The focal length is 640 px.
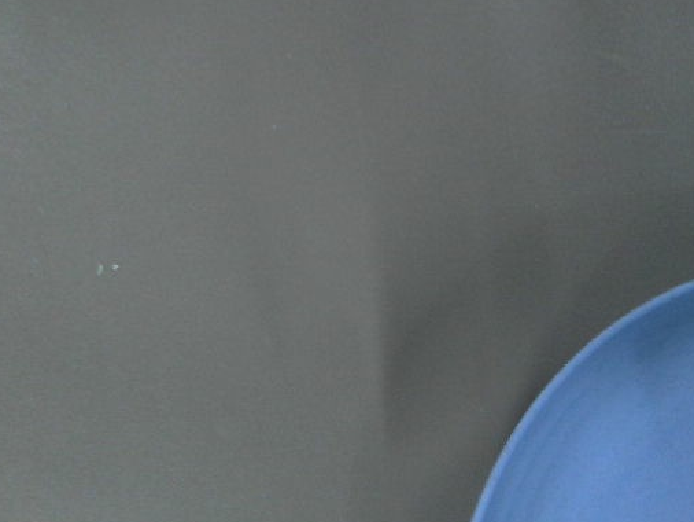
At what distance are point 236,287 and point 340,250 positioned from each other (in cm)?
3.7

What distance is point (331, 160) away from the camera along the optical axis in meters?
0.218

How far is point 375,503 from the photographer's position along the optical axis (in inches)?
8.18

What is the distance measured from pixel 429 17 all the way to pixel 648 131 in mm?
87

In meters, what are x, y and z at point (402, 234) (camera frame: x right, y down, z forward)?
(0.019, -0.009, 0.216)

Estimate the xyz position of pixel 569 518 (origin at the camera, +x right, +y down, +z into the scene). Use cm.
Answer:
(7.1, 8.2, 20.2)

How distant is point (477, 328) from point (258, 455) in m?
0.082

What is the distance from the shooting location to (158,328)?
0.703ft

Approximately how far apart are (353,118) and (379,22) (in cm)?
3.6

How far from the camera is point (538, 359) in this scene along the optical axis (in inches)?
8.31

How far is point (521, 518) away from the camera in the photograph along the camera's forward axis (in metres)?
0.200

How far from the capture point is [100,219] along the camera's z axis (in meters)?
0.218

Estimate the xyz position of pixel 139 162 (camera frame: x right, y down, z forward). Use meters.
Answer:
(-0.070, -0.033, 0.220)

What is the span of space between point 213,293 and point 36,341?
59 mm

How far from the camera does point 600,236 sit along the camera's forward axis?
0.214m

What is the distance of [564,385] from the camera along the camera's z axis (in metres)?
0.194

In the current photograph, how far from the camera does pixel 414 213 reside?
0.709 feet

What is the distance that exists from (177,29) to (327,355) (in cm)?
12.4
